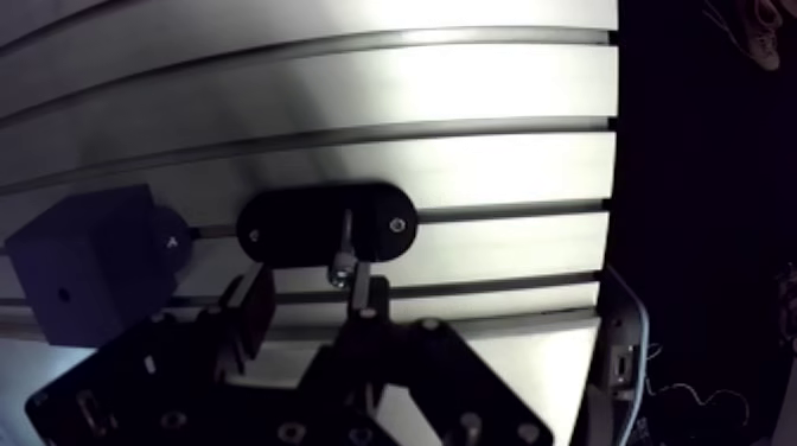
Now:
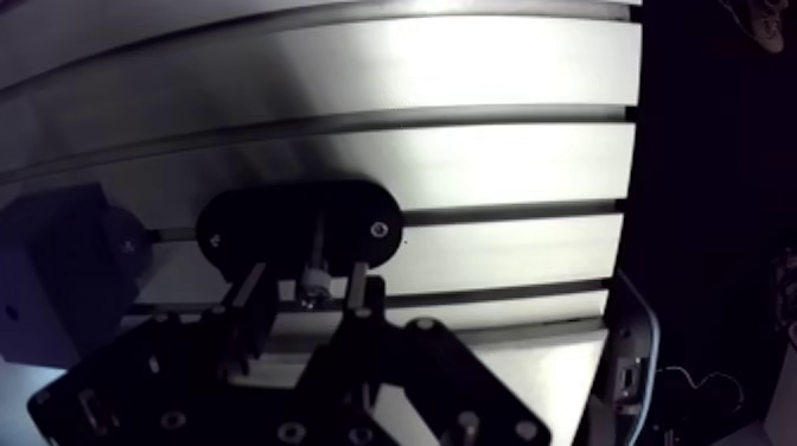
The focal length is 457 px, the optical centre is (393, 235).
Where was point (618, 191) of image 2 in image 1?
[603, 192]
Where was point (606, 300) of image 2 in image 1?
[598, 292]
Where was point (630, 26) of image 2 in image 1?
[608, 49]
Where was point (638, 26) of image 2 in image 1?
[615, 49]
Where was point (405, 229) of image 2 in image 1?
[419, 226]
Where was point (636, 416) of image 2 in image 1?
[630, 403]
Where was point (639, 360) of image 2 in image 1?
[632, 347]
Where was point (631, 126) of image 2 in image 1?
[612, 134]
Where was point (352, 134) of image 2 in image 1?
[370, 144]
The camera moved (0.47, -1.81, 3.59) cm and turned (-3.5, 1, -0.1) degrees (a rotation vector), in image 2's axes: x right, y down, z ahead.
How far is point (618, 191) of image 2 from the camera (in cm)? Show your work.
Match in image 1: (603, 192)
Lens distortion: too large to triangulate
Depth ≈ 21.5 cm
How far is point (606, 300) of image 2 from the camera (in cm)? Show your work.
Match in image 1: (598, 292)
Lens distortion: too large to triangulate
Depth ≈ 25.0 cm
